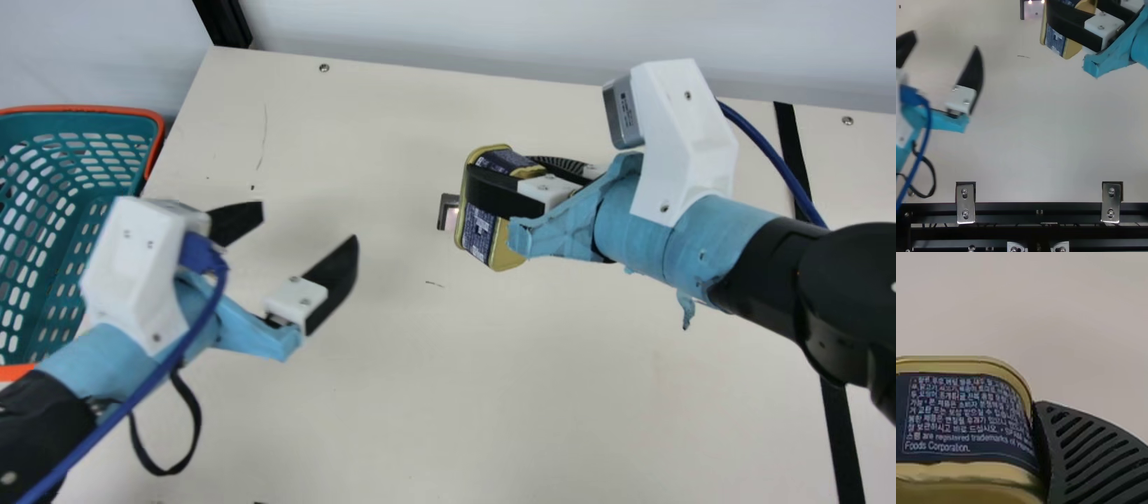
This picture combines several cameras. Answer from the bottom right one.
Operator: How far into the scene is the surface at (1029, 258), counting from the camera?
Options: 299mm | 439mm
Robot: 439mm
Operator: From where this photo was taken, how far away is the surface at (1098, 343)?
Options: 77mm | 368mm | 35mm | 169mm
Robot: 368mm
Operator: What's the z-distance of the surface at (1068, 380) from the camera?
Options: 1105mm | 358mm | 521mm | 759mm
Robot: 358mm
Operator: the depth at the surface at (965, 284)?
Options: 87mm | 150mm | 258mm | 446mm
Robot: 446mm
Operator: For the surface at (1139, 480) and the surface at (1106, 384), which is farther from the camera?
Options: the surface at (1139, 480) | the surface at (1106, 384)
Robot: the surface at (1106, 384)
